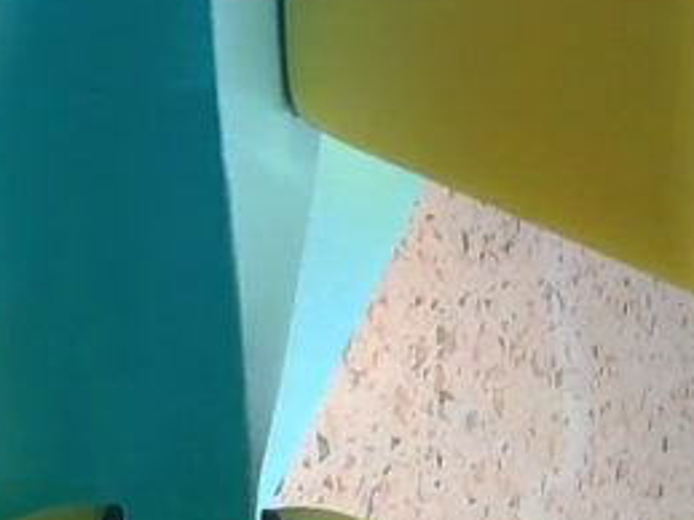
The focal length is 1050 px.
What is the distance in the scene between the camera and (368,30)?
8.5cm

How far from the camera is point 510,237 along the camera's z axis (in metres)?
0.182

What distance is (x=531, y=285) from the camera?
190mm

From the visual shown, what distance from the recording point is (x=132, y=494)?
0.307 ft

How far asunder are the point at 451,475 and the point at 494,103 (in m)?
0.100

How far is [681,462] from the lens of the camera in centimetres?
26.1

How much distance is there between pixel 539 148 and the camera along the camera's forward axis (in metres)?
0.077

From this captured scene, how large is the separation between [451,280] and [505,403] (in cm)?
2.9

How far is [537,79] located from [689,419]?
0.678 ft

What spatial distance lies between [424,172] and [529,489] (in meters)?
0.117

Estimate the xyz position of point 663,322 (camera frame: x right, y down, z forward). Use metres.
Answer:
(0.070, 0.014, 0.250)

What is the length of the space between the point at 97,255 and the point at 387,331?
6.7 cm

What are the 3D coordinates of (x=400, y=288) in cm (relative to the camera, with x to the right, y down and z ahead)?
(0.7, 0.4, 15.3)

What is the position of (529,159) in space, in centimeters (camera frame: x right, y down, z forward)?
(1.3, -0.7, 7.7)

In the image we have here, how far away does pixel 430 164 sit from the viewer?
84 millimetres

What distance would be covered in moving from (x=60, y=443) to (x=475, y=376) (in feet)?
0.306

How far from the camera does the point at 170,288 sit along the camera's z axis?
0.090 m

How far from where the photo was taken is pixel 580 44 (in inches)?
2.88

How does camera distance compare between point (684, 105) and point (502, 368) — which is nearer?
point (684, 105)
